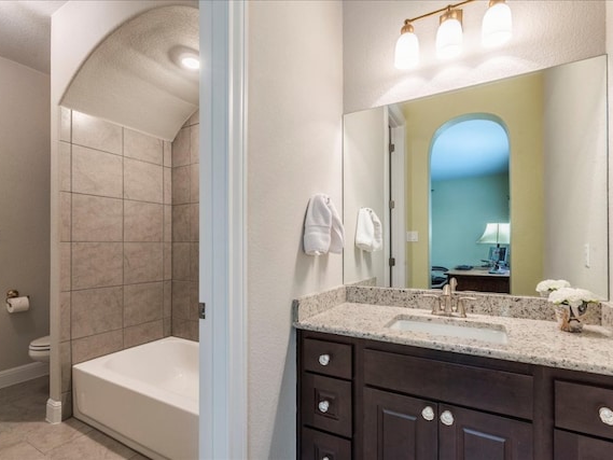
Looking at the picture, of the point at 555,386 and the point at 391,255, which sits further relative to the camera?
the point at 391,255

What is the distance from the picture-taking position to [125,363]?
2.43 m

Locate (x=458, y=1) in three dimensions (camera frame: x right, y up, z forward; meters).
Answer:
(0.72, 1.09, 1.55)

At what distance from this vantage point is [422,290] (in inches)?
64.4

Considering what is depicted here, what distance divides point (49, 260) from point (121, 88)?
1.74 meters

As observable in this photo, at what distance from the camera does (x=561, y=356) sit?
95 cm

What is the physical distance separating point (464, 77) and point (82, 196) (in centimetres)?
247

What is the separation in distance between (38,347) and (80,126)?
1.61 meters

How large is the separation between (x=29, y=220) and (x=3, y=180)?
36 centimetres

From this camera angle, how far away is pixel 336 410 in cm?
128

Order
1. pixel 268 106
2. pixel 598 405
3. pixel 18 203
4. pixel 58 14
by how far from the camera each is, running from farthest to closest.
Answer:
1. pixel 18 203
2. pixel 58 14
3. pixel 268 106
4. pixel 598 405

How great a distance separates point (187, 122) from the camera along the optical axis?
2852 mm

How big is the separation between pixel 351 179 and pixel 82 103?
192 centimetres

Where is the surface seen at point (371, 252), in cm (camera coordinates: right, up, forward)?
(36, -12, 179)

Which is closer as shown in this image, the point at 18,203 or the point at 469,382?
the point at 469,382

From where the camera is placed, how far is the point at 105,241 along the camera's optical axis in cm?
243

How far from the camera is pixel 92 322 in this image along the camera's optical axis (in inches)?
91.4

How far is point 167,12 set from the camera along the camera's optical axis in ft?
5.94

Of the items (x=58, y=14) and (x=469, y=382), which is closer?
(x=469, y=382)

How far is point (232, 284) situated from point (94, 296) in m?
1.81

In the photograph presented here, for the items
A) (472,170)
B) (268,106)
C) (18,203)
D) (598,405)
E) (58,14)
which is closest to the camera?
(598,405)

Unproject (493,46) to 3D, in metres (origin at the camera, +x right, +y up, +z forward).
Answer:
(0.85, 0.83, 1.48)

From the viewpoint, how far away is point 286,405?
4.40ft
